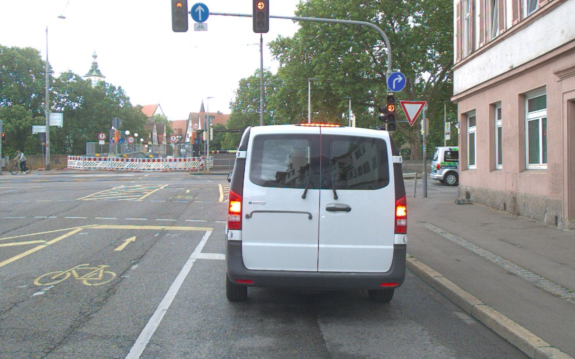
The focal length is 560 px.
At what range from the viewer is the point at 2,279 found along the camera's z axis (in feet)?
23.5

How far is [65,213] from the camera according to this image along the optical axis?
14.0m

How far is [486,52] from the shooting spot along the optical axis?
638 inches

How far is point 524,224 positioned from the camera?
1248 cm

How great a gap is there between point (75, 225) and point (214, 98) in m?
28.9

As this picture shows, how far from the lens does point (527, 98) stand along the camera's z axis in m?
14.0

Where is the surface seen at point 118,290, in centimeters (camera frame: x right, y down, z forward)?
(-197, 124, 660)

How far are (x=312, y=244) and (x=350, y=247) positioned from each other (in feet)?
1.21

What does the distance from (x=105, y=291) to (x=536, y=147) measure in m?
11.3

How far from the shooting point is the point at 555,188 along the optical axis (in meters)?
12.1

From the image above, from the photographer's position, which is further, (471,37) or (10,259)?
(471,37)

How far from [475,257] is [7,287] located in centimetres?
652

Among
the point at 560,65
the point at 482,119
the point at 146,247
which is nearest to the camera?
the point at 146,247

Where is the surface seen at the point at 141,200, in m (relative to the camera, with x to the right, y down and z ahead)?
(-4.70, 0.64, 18.05)

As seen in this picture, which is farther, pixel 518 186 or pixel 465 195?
pixel 465 195

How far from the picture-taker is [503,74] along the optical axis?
47.8 ft

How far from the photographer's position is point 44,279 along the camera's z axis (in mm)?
7240

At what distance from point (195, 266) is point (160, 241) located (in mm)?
2386

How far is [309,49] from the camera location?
42.5 meters

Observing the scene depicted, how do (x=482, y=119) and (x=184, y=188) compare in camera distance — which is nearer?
(x=482, y=119)

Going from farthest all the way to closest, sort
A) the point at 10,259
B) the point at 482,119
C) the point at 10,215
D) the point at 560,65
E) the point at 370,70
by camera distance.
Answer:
the point at 370,70, the point at 482,119, the point at 10,215, the point at 560,65, the point at 10,259

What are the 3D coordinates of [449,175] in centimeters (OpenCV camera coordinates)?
(780, -17, 2698)

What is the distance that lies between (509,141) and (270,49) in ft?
108
